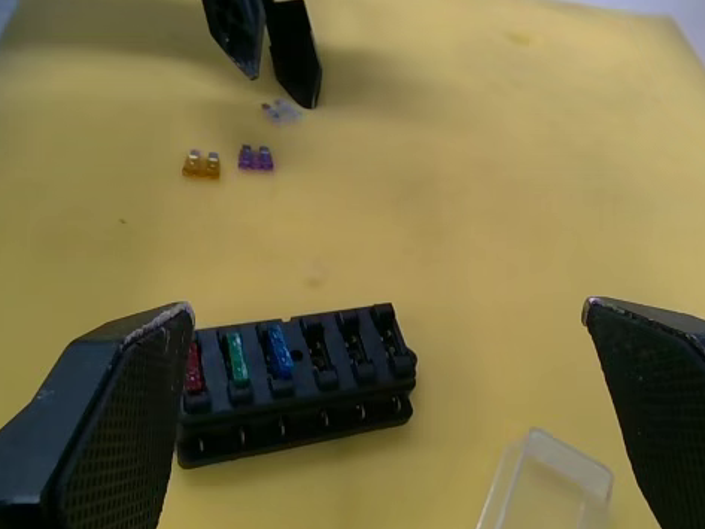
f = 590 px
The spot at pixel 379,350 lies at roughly 222 millimetres from the camera.
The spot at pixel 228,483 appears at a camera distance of 213 millimetres.
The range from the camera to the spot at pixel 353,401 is 214 millimetres.
